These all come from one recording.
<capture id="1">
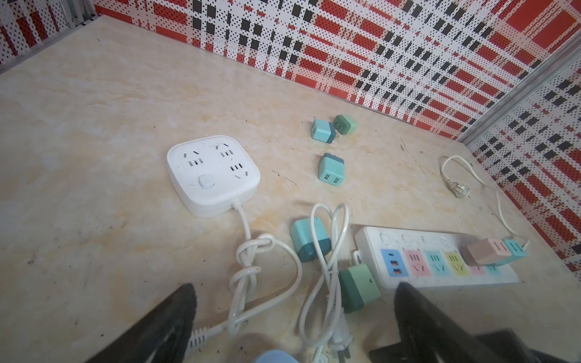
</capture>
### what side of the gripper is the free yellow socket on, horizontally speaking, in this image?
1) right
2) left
1

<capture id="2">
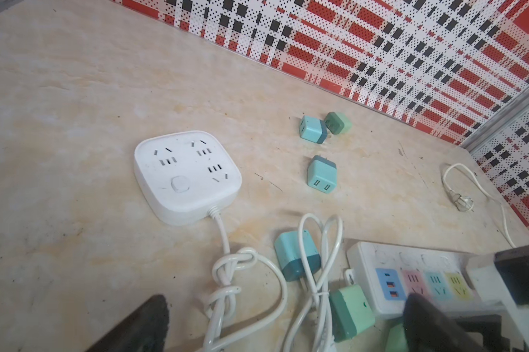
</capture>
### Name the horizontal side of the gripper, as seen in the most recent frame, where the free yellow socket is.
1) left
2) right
2

